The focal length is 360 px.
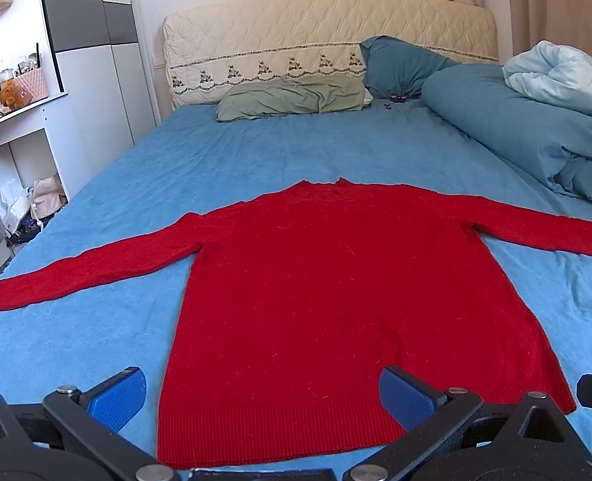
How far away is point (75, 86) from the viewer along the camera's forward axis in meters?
1.094

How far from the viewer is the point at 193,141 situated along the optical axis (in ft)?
3.833

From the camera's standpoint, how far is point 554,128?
0.644 meters

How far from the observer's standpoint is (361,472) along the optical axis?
0.184ft

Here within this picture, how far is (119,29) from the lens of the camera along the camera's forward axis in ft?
4.748

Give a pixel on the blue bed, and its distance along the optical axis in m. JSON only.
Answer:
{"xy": [62, 339], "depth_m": 0.392}

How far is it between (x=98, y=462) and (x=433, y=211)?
62.9 centimetres

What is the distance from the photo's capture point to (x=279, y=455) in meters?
0.260

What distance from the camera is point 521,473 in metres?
0.049

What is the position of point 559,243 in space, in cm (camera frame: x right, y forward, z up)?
(45.2, 49.6, 1.0)

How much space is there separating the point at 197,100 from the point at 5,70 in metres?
1.020

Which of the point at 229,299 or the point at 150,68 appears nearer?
the point at 229,299

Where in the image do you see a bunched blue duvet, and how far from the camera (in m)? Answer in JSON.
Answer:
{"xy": [558, 145], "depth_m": 0.623}

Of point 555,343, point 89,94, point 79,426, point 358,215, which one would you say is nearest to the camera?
point 79,426

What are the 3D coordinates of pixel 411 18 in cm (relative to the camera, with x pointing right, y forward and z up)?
(61.7, 155.2, 117.1)

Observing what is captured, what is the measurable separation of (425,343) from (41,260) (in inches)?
26.03

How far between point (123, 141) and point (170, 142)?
18.01 inches

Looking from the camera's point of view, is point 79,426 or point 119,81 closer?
point 79,426

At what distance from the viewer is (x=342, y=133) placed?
3.598 ft

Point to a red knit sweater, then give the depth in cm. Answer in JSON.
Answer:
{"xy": [339, 300], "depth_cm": 43.0}
